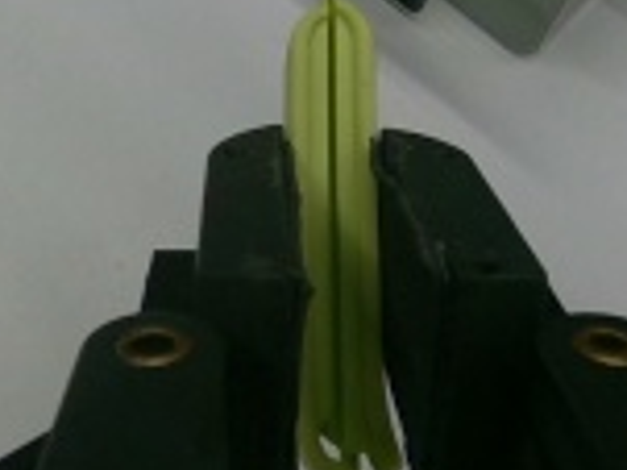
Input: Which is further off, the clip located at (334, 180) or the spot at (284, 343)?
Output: clip located at (334, 180)
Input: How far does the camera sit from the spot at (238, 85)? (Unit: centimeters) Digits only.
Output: 19.2
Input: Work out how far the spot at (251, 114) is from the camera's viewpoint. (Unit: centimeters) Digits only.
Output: 19.0
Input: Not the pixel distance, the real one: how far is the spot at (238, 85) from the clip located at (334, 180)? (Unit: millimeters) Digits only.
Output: 107
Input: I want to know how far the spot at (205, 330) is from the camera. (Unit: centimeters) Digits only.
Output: 6.5
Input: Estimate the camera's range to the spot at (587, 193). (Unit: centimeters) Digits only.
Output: 18.9
